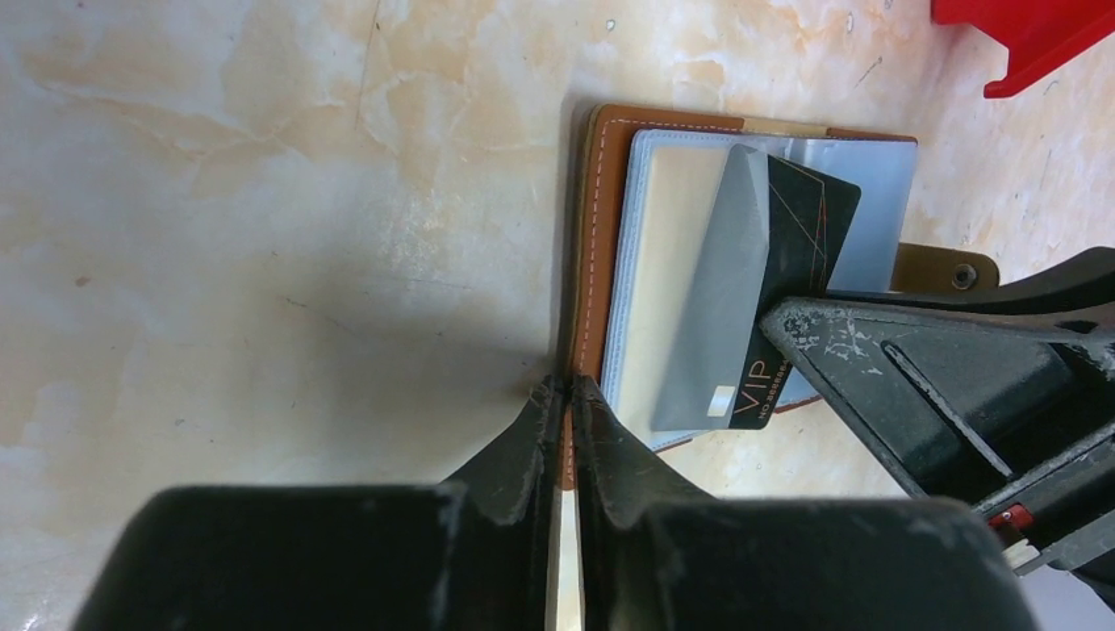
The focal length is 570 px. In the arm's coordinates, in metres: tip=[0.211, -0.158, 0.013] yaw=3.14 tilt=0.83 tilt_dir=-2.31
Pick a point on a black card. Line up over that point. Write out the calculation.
Black card: pixel (814, 200)
Where the gripper would land: (556, 383)
Gap right in the image ≈ 0.080 m
Gap up in the image ≈ 0.046 m
Image right, in the arm's axes = (cos(yaw), sin(yaw)) = (cos(3.14), sin(3.14)) = (-1.000, 0.002)
Image up, in the arm's axes = (-sin(yaw), cos(yaw)) = (-0.002, -1.000)
Move = gap right × image right + gap up × image up = 0.080 × (-1.000, 0.002) + 0.046 × (-0.002, -1.000) = (-0.080, -0.046) m
Goal = tip + move = (0.211, -0.158) + (-0.080, -0.046) = (0.131, -0.204) m
Distance to move = √((-0.080)² + (-0.046)²) = 0.092 m
Already lined up (within 0.02 m)? 0.092 ≥ 0.02, so no
